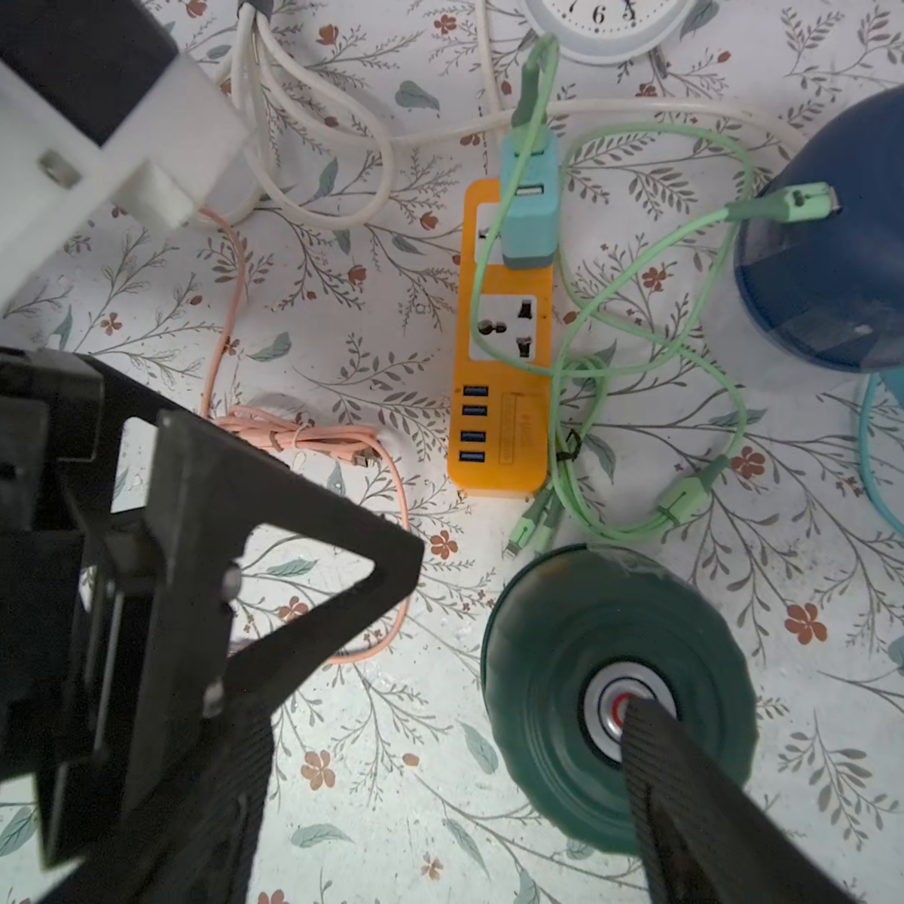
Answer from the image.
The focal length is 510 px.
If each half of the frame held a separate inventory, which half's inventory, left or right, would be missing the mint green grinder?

left

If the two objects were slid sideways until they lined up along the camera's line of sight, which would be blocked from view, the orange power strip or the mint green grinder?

the orange power strip

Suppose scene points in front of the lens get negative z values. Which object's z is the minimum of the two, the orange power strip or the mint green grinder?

the orange power strip

